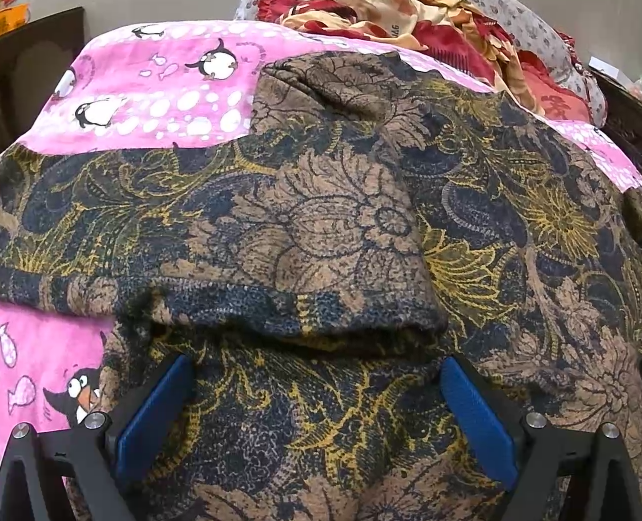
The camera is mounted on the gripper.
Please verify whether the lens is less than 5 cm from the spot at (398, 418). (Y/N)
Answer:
N
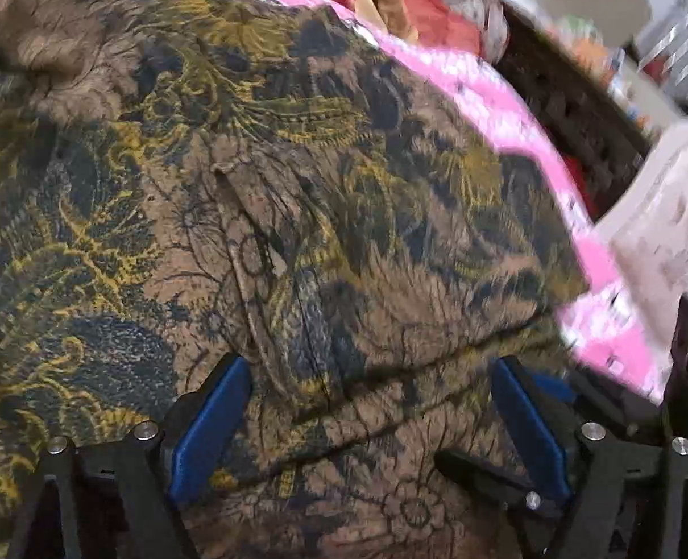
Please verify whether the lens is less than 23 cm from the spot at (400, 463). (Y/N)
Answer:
Y
